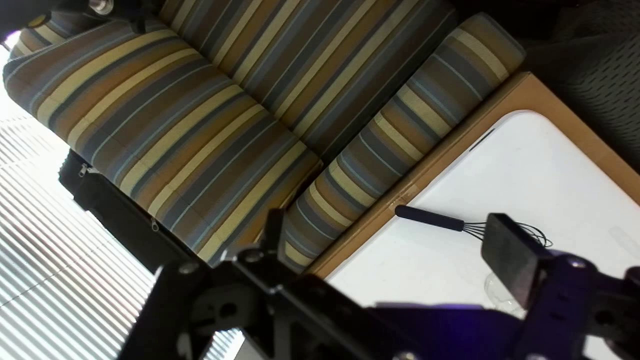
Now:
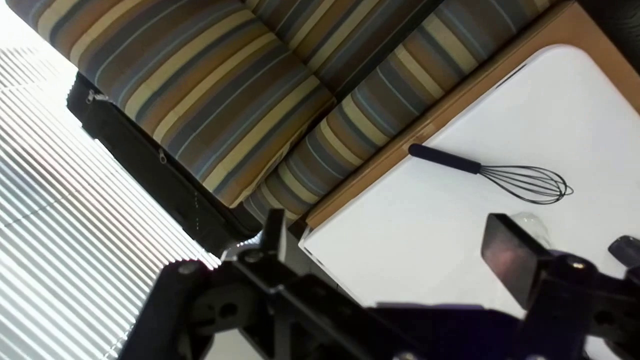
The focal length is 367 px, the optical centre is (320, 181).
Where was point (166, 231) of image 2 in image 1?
hidden
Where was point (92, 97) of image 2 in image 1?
[84, 170]
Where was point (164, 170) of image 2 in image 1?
[156, 238]
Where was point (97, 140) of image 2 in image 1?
[88, 211]
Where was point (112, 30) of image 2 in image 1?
[108, 113]
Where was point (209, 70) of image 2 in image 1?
[202, 144]
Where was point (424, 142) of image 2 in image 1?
[408, 202]
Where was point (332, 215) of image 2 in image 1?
[326, 276]
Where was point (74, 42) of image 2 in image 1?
[72, 127]
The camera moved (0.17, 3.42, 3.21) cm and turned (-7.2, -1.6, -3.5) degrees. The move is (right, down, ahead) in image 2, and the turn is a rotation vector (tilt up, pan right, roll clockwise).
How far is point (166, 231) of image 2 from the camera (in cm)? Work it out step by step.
In image 1: hidden, so can't triangulate
Estimated depth ≈ 124.7 cm
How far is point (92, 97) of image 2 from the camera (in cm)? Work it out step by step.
In image 1: (84, 170)
Lens distortion: small
Corrected for the turn = (84, 170) rotated by (7.2, 1.6, 3.5) degrees = (98, 110)
Shift in y = 110 - 97 = 13 px
Pixels from centre = 110 - 181 = -71 px
Depth = (focal length × move down - pixels from centre × move ahead) / shift = (367 × 3.42 - (-71) × 3.21) / 13 = (1255.14 - (-227.91)) / 13 = 1483.05 / 13 = 114.1 cm
